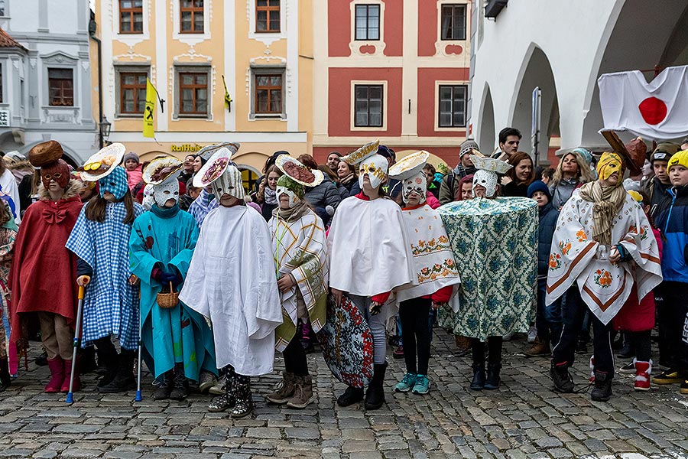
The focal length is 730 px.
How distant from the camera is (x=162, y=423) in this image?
5.33 meters

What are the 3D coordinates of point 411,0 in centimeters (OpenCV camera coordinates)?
(254, -860, 2748)

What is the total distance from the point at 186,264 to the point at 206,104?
22.4m

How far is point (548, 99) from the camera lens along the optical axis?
48.1ft

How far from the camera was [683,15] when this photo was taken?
9.91 meters

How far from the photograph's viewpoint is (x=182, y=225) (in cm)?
605

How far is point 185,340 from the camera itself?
19.5 ft

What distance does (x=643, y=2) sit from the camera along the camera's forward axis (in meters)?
8.94

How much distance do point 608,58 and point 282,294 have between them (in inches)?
250

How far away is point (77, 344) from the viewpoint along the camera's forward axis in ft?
19.7

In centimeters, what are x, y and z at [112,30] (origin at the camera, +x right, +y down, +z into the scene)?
(-866, -745, 2738)

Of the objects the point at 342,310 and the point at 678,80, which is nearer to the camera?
the point at 342,310

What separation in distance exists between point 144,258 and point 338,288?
63.4 inches

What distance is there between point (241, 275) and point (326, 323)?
83cm

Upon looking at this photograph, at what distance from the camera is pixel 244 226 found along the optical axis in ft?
18.0

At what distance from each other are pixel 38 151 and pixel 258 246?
219 centimetres

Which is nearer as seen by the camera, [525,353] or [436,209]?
[436,209]

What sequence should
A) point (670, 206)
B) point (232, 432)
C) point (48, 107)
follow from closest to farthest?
point (232, 432)
point (670, 206)
point (48, 107)

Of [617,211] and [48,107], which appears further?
[48,107]

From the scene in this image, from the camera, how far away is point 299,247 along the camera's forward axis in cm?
562

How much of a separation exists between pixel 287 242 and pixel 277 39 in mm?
22819

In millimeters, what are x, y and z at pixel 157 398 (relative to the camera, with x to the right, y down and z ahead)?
(-1526, 1382, 5969)

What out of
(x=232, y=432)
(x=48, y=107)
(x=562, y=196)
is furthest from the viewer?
(x=48, y=107)
